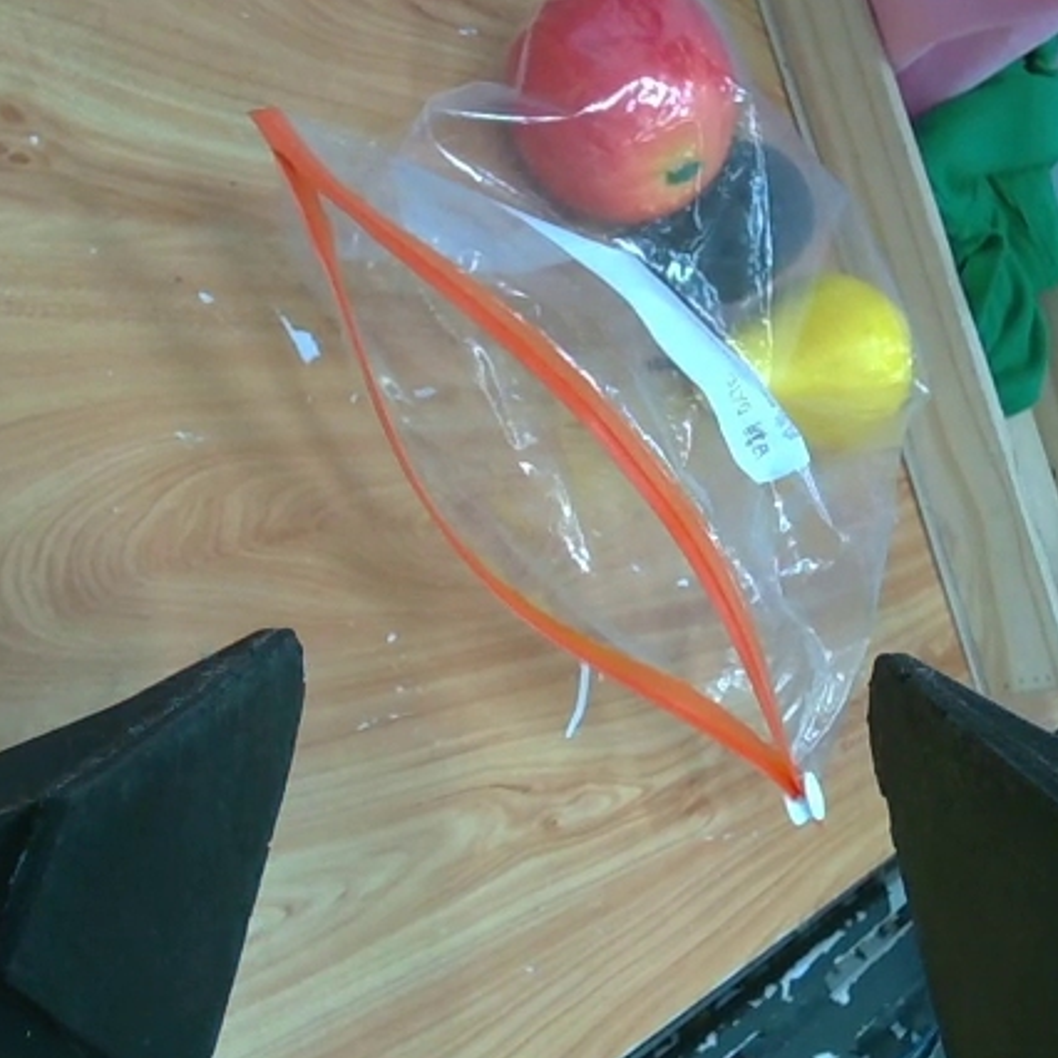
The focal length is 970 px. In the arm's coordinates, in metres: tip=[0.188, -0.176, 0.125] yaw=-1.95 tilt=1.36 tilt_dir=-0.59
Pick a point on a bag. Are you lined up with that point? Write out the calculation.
Bag: at (629, 329)
Where the gripper would land if it went straight down: (233, 760)
Gap right in the image: about 0.044 m
Gap up in the image: about 0.103 m
Image right, in the arm's axes = (cos(yaw), sin(yaw)) = (cos(-1.95), sin(-1.95)) = (-0.370, -0.929)
Image up, in the arm's axes = (-sin(yaw), cos(yaw)) = (0.929, -0.370)
Move = gap right * image right + gap up * image up = 0.044 * (-0.370, -0.929) + 0.103 * (0.929, -0.370) = (0.079, -0.079) m
New position = tip + move = (0.188, -0.176) + (0.079, -0.079) = (0.267, -0.255) m
Length of the move = sqrt(0.079^2 + (-0.079)^2) = 0.112 m
Lined up (within 0.02 m)? 0.112 >= 0.02, so no
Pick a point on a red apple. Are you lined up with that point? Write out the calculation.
Red apple: at (624, 78)
Where the gripper would land if it went straight down: (233, 760)
Gap right in the image: about 0.059 m
Gap up in the image: about 0.214 m
Image right, in the arm's axes = (cos(yaw), sin(yaw)) = (cos(-1.95), sin(-1.95)) = (-0.370, -0.929)
Image up, in the arm's axes = (-sin(yaw), cos(yaw)) = (0.929, -0.370)
Move = gap right * image right + gap up * image up = 0.059 * (-0.370, -0.929) + 0.214 * (0.929, -0.370) = (0.177, -0.134) m
New position = tip + move = (0.188, -0.176) + (0.177, -0.134) = (0.365, -0.310) m
Length of the move = sqrt(0.177^2 + (-0.134)^2) = 0.222 m
Lined up (within 0.02 m)? 0.222 >= 0.02, so no
